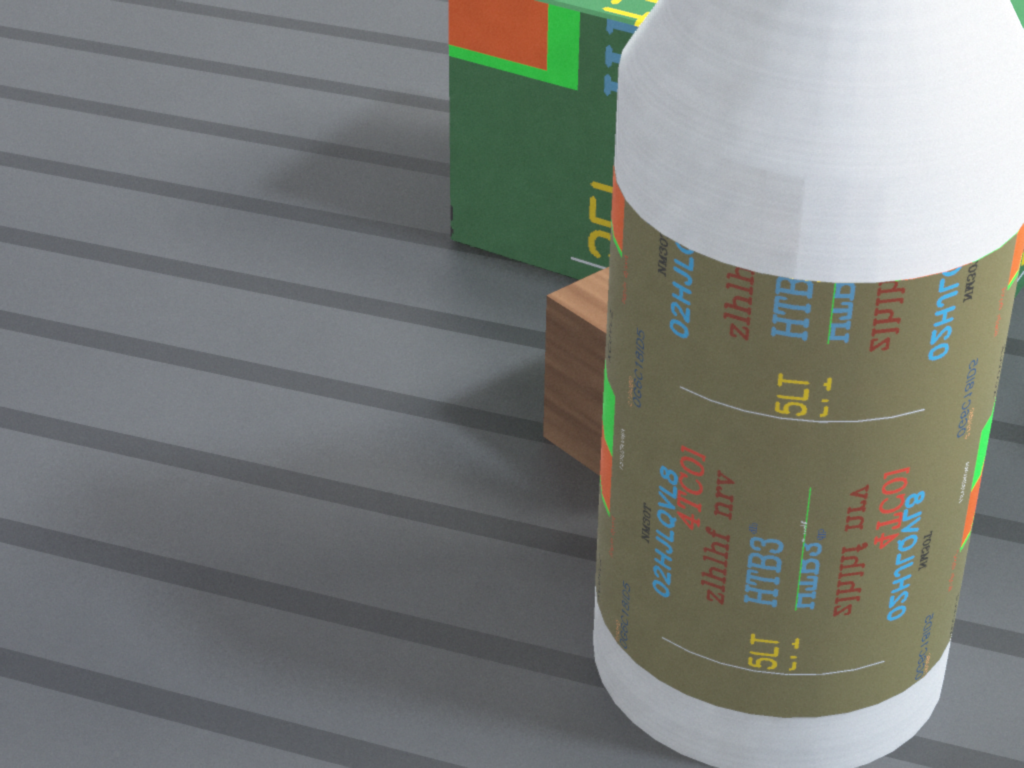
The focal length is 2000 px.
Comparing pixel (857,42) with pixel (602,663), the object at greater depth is pixel (602,663).
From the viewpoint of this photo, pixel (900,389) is 31.3 centimetres away.
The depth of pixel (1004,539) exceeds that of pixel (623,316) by 8.6 centimetres.
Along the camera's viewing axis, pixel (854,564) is 33.3 centimetres out.
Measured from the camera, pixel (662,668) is 35.7 centimetres away.
